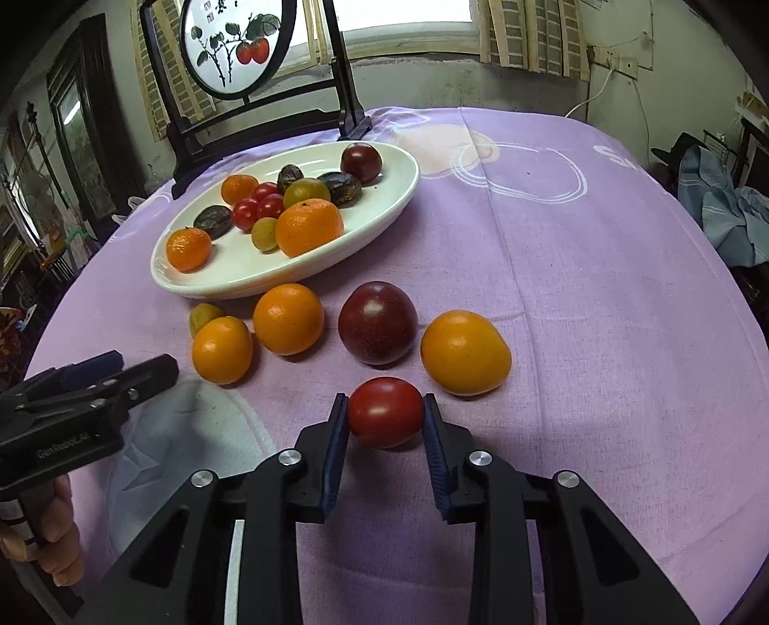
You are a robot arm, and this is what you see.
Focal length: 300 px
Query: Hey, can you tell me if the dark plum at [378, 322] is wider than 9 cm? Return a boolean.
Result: false
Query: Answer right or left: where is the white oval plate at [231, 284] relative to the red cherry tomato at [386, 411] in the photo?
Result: left
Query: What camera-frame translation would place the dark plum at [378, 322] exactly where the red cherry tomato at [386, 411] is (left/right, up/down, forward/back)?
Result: right 0.4 cm, down 3.3 cm, back 2.1 cm
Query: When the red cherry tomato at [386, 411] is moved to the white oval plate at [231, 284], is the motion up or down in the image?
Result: up
